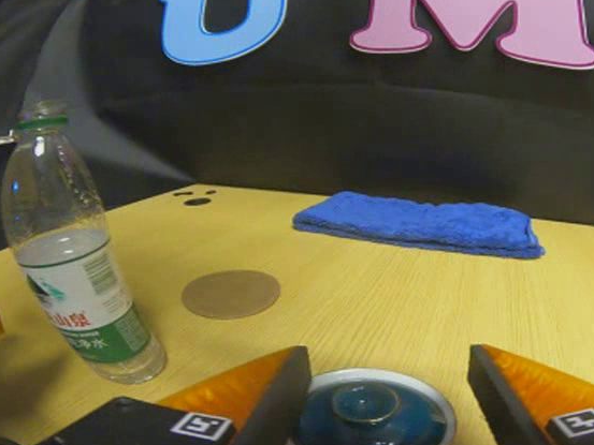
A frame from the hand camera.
Give an estimate of the distance between the folded blue towel near [417, 223] and the point at [270, 362].
=> 39.5 centimetres
Range to the folded blue towel near [417, 223]?
=> 47.2 centimetres
Give the range difference of the point at [234, 144] relative to the point at [584, 367].
=> 55.7 centimetres
For the point at [467, 82] and the point at [270, 362], whose distance to the camera is larger?
=> The point at [467, 82]
Give me the direct distance from the point at [234, 144] to the point at [564, 87].
=> 64.5 centimetres
How far is it from the point at [584, 367] over to the point at [501, 4]?
=> 57.0 centimetres
